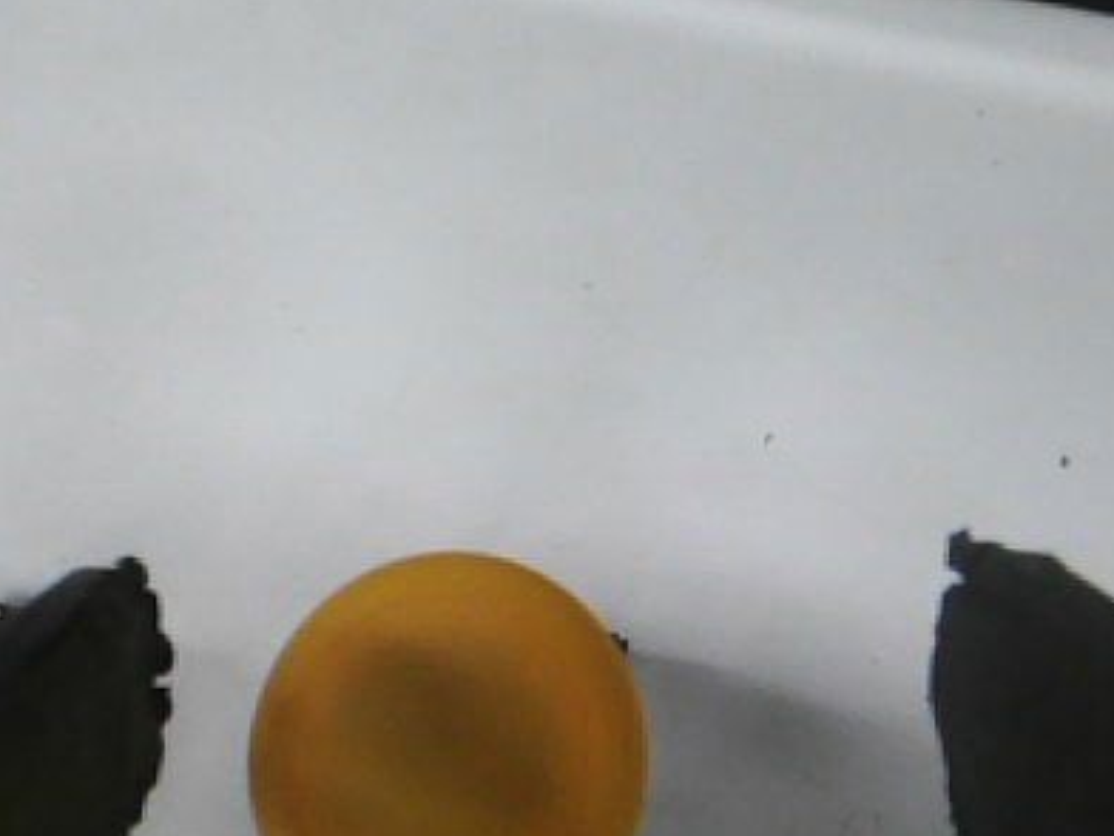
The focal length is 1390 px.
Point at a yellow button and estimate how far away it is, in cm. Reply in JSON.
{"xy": [450, 749], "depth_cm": 13.3}
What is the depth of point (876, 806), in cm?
19.9
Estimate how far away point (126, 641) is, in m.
0.109
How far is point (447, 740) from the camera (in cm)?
13.4
